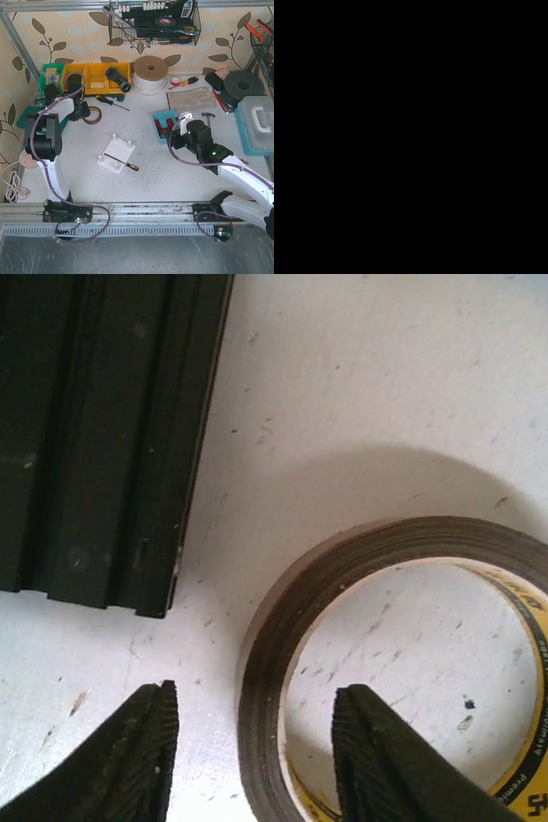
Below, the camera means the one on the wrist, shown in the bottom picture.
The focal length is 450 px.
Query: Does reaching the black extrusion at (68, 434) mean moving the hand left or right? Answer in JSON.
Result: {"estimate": "left"}
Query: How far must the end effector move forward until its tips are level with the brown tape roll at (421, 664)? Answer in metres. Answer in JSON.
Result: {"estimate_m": 0.031}
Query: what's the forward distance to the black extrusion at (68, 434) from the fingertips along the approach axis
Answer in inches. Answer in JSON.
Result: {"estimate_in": 1.2}
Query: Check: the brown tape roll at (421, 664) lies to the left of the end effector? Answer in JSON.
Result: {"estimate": false}
